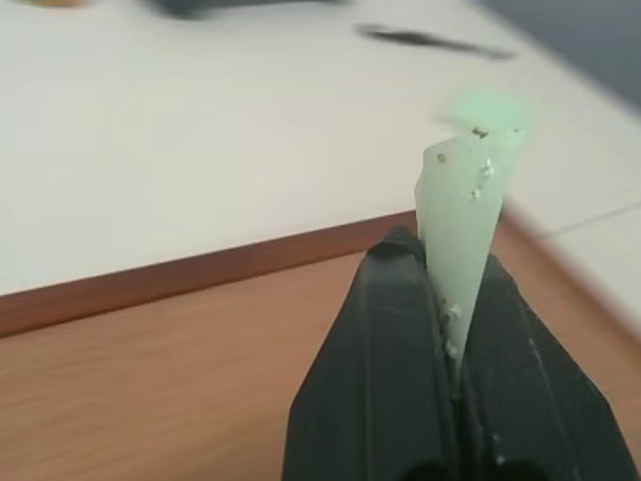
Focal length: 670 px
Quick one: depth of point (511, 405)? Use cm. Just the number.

6.2

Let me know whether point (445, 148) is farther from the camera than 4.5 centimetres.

yep

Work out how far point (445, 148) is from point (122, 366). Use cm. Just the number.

19.4

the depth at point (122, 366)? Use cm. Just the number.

24.7

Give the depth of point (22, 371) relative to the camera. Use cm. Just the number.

23.7

